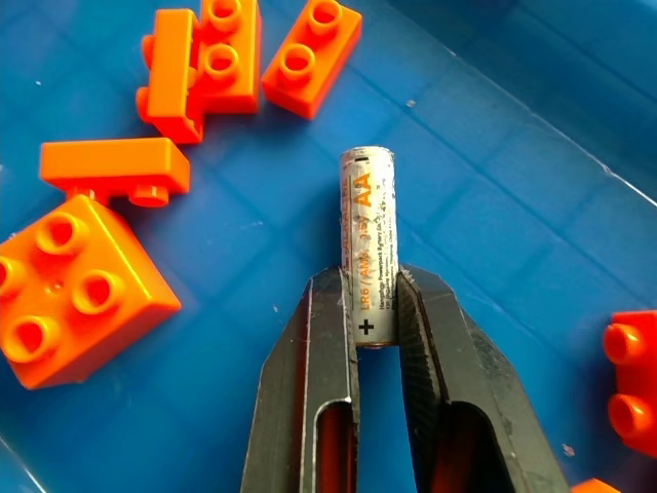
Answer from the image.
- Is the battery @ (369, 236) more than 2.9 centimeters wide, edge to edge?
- nope
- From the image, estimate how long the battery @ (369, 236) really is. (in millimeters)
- 46 millimeters
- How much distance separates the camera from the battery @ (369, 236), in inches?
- 3.6 inches
